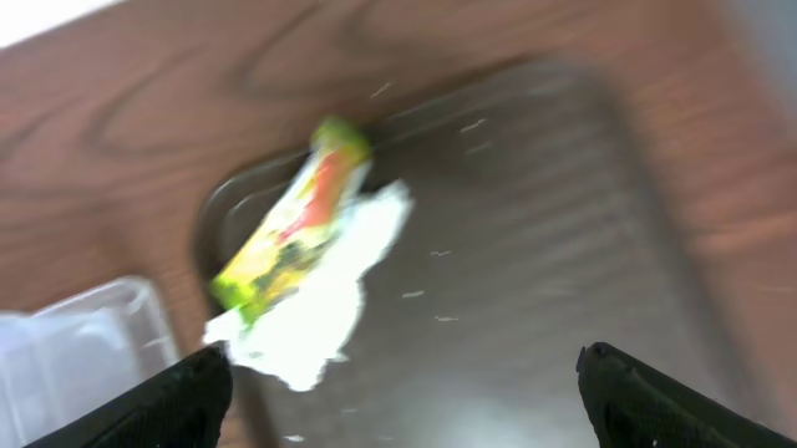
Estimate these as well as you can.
Tell me which way, left or right, the TCP should go for the yellow-green snack wrapper at (298, 227). -> Left
What lateral offset do the fingertips have to make up to be aligned with the crumpled white paper scrap at (326, 299)? -> Left 4.5 cm
what's the forward distance to the crumpled white paper scrap at (326, 299) from the fingertips along the gripper's pointing direction -> 12.9 cm
Report the distance the yellow-green snack wrapper at (298, 227) lies ahead of the fingertips along the gripper's heading. -> 15.9 cm
